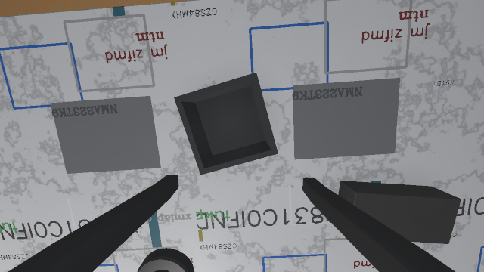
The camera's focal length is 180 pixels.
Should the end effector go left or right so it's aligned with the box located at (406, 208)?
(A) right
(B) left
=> (A) right
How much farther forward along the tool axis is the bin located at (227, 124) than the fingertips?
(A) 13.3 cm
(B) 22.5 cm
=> (A) 13.3 cm
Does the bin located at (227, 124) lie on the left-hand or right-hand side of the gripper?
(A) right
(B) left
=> (B) left
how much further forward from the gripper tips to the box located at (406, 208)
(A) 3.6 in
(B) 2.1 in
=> (A) 3.6 in
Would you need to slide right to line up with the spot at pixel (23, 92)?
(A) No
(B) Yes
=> (A) No
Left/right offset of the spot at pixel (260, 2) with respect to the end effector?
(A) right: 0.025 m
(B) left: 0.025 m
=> (A) right: 0.025 m
